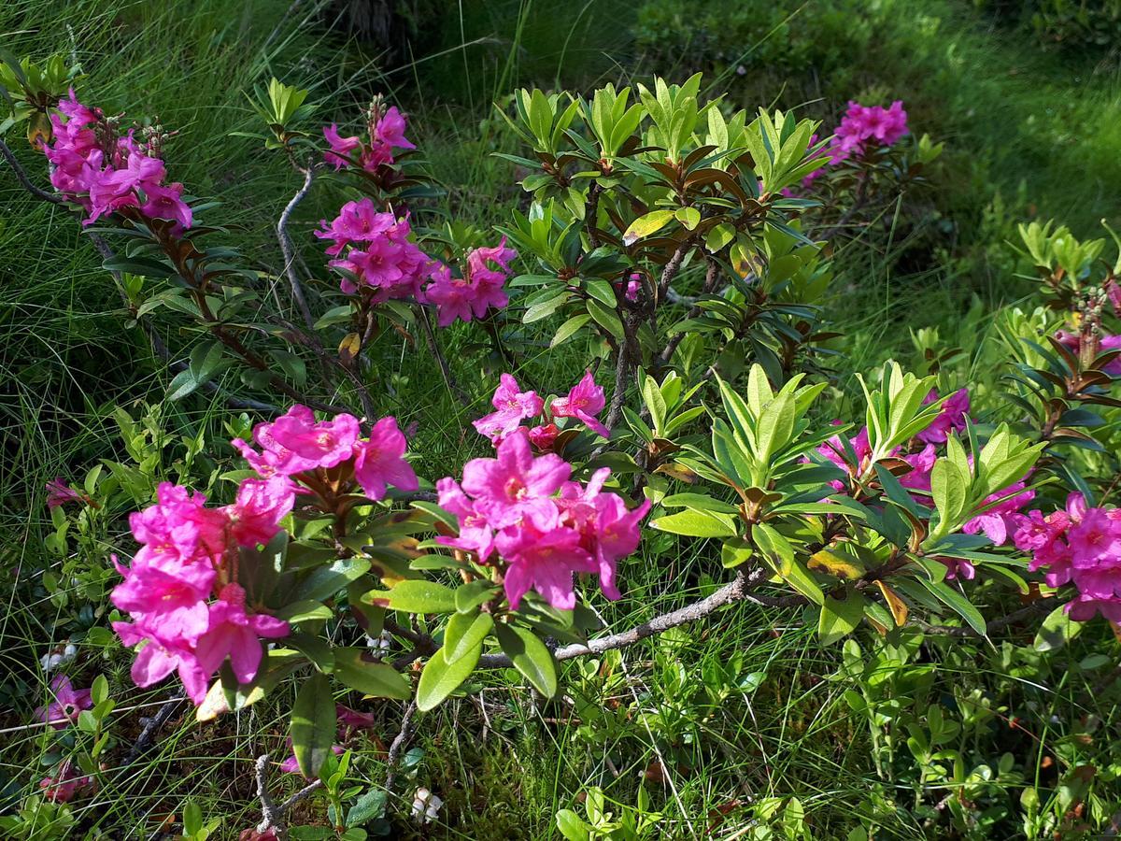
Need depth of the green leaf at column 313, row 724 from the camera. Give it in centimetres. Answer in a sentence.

The camera is separated from the green leaf at column 313, row 724 by 31.3 centimetres.

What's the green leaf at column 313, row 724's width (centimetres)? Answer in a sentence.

A grasp on the green leaf at column 313, row 724 requires a jaw opening of about 1.1 centimetres.

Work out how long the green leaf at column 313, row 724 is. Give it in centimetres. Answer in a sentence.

The real-world length of the green leaf at column 313, row 724 comes to approximately 2.8 centimetres.

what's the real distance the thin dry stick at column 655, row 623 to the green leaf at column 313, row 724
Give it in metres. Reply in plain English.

Straight-line distance, the thin dry stick at column 655, row 623 to the green leaf at column 313, row 724: 0.122 metres.

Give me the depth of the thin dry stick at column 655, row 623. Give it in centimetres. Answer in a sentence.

The z-distance from the camera to the thin dry stick at column 655, row 623 is 38.7 centimetres.

